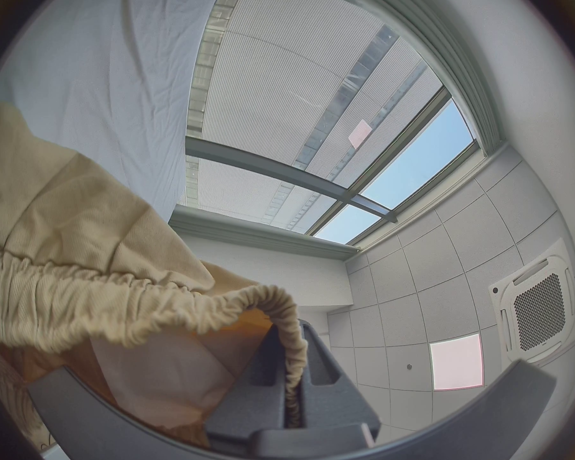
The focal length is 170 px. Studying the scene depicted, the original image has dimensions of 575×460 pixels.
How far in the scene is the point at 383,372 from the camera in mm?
1629

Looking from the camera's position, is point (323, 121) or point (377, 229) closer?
point (323, 121)

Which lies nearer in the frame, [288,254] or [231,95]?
[231,95]

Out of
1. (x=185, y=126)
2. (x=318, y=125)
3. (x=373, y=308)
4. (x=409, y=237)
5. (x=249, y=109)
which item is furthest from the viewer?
(x=373, y=308)

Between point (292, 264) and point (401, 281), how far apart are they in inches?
60.12

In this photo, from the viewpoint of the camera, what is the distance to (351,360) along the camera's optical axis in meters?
2.184

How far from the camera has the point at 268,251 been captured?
2.297 meters

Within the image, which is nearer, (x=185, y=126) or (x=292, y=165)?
(x=185, y=126)

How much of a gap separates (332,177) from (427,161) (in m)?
1.135

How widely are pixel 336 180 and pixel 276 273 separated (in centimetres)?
140.1

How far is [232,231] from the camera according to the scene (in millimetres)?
1901

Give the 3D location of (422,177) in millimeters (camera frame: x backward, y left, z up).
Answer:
(-1610, -1637, 651)

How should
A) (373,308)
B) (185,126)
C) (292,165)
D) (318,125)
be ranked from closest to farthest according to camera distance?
(185,126), (318,125), (292,165), (373,308)

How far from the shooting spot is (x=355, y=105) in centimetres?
102.5

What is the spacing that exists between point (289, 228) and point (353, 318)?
1.846m

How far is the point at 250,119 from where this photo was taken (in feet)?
3.640

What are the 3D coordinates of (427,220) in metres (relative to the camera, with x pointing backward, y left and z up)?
(-1.664, -1.734, 0.132)

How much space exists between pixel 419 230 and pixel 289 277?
72.42 inches

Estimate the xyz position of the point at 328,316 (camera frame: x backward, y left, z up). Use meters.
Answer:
(-2.987, -0.811, -1.706)

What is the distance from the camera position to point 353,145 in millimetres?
1330

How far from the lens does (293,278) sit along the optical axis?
2.275m

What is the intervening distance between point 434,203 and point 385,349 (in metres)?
2.018

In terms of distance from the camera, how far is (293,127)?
3.913 ft
